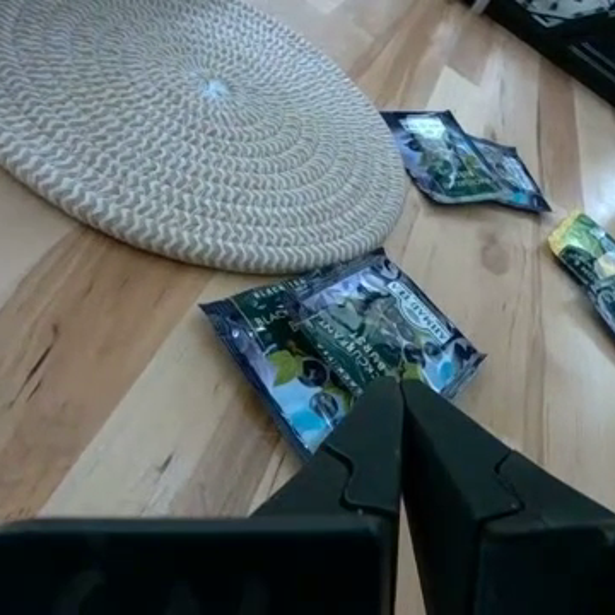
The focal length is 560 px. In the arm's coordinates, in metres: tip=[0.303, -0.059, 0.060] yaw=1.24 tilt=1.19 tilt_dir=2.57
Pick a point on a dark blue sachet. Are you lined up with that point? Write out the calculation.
Dark blue sachet: at (344, 344)
Where the gripper would land if lowered vertically: (281, 522)
Error right in the image ≈ 0.013 m
Error up in the image ≈ 0.061 m
Image right, in the arm's axes = (cos(yaw), sin(yaw)) = (cos(1.24), sin(1.24)) = (0.325, 0.946)
Image up, in the arm's axes = (-sin(yaw), cos(yaw)) = (-0.946, 0.325)
Move = error right × image right + error up × image up = 0.013 × (0.325, 0.946) + 0.061 × (-0.946, 0.325) = (-0.053, 0.032) m
New position = tip + move = (0.303, -0.059) + (-0.053, 0.032) = (0.250, -0.027) m
Distance to move = √((-0.053)² + 0.032²) = 0.062 m
Lined up (within 0.02 m)? 0.062 ≥ 0.02, so no
